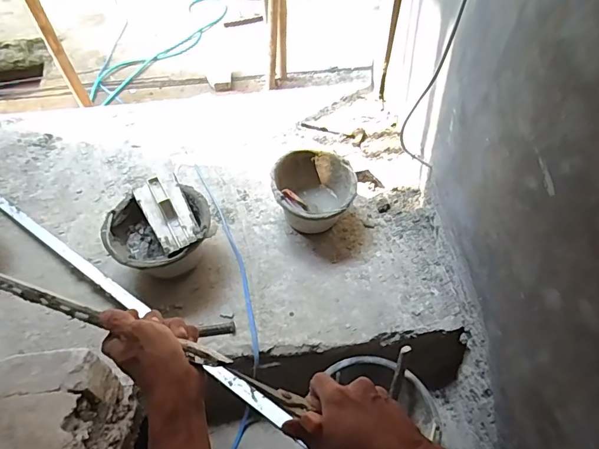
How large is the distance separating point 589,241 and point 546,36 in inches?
12.60

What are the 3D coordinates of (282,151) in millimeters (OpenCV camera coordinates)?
(-59, -249, 1497)

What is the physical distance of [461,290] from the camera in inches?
42.79

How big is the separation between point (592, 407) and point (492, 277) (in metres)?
0.313

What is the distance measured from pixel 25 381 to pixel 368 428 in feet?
2.154

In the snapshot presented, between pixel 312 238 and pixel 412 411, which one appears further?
pixel 312 238

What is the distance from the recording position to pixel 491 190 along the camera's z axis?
89.2cm

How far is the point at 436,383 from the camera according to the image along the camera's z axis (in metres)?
1.225

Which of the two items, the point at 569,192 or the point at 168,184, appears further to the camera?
the point at 168,184

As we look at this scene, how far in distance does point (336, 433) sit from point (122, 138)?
55.68 inches

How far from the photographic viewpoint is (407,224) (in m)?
1.295

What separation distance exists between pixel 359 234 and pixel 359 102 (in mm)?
617

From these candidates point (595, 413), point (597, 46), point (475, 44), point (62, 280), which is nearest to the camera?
point (597, 46)

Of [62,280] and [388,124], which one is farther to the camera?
[388,124]

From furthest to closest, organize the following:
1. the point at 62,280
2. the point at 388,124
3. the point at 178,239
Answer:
the point at 388,124 > the point at 62,280 > the point at 178,239

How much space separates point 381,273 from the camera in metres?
1.196

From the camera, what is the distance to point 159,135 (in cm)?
155.5

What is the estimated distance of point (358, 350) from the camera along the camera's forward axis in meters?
1.080

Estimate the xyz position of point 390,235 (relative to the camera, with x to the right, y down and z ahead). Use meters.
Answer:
(0.263, 0.033, 1.275)

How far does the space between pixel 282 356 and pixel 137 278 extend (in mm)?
434

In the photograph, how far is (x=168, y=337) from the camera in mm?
398

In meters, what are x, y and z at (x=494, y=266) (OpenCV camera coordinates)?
(0.403, 0.086, 0.913)

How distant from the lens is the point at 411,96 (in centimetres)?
135.1
